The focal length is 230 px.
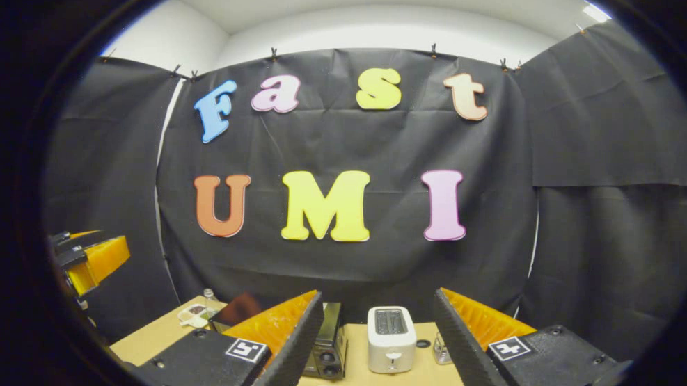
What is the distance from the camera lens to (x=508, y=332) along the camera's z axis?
0.207 feet

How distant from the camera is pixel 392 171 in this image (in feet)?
2.67

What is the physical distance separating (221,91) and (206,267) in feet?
3.16

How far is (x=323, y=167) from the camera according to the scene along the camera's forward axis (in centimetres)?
85.7

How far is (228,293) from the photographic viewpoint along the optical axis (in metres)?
0.81

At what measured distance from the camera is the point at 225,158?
0.86 m

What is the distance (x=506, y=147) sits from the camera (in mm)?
743

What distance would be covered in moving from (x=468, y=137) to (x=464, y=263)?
57.9 cm

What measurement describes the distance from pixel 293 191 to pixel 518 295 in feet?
3.67

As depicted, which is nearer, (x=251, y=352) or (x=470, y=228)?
(x=251, y=352)

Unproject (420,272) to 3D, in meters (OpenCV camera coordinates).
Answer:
(0.285, 0.336, 0.748)

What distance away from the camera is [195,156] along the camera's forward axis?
0.89m

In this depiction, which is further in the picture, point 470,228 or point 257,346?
point 470,228

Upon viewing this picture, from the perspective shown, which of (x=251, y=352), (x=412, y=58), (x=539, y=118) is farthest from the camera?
(x=412, y=58)

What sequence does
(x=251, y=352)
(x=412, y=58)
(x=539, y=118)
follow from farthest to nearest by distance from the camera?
(x=412, y=58), (x=539, y=118), (x=251, y=352)

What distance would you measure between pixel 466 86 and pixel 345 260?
40.09 inches

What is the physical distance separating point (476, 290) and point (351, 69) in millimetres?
1243

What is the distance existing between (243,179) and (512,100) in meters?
1.28

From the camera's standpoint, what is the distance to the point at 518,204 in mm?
706

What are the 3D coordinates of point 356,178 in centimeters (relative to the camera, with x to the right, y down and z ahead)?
(4.6, -6.2, 83.2)

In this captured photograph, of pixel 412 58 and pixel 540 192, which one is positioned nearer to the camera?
pixel 540 192

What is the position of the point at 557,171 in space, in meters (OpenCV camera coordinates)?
(0.787, -0.114, 0.536)

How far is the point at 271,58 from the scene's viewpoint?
2.882 feet
